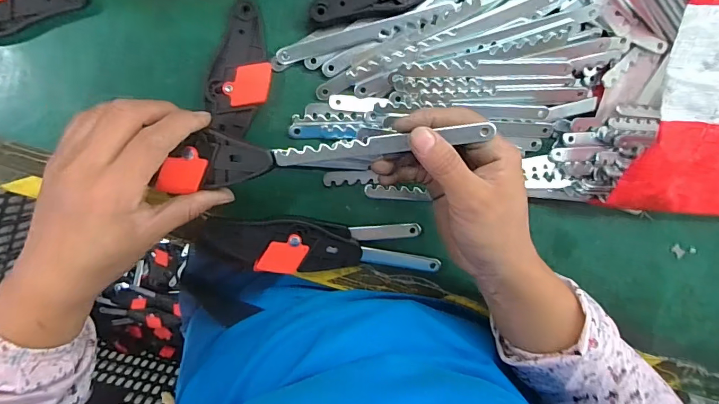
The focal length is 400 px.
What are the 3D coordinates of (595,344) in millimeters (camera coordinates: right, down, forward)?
(169, 102, 288)

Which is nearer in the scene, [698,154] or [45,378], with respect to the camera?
[45,378]

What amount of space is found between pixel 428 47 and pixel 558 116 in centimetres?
13.3

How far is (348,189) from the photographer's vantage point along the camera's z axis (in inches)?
14.07

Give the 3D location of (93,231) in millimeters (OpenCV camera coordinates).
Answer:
(-153, 17, 232)

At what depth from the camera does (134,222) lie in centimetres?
25.2

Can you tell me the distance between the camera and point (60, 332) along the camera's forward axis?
0.254 m

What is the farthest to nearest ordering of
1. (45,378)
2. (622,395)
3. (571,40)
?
(571,40) → (622,395) → (45,378)

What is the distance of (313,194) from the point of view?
13.80 inches

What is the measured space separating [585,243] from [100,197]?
40.2cm

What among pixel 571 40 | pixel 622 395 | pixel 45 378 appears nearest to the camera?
pixel 45 378

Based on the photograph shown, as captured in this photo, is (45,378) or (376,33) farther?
(376,33)

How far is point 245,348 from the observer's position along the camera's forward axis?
340 millimetres

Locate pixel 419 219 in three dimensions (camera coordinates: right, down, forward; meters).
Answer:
(0.054, 0.016, 0.367)

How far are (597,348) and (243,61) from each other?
0.343 metres

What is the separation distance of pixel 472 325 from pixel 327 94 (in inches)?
9.35

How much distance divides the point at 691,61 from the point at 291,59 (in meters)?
0.294

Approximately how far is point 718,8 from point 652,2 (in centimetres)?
7.1

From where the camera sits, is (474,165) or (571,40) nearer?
(474,165)

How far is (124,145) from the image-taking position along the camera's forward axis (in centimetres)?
24.4

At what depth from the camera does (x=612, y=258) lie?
39.6cm

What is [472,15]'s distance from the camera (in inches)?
12.75

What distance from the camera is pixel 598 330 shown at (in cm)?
29.1
